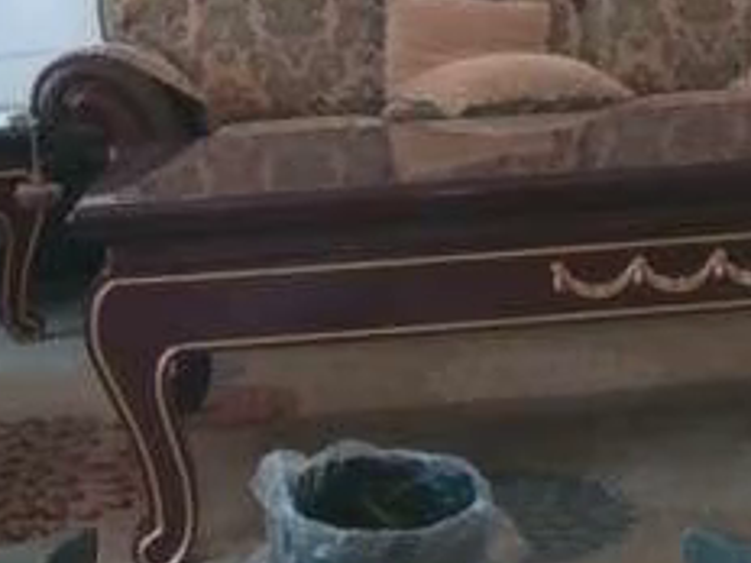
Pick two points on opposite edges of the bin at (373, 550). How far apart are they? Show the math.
True size ≈ 21.1 cm
Endpoints: (270, 550), (493, 550)
Size in pixels = 493 - 270 = 223 px
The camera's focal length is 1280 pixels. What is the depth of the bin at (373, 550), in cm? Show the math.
Distance = focal length × true size / size in pixels = 1280 × 21.1 / 223 = 121.1 cm
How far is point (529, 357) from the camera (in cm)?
261.7
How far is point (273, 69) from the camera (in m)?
3.384
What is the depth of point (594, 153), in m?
1.809
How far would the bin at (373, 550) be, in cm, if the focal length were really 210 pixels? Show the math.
Distance = focal length × true size / size in pixels = 210 × 21.1 / 223 = 19.9 cm
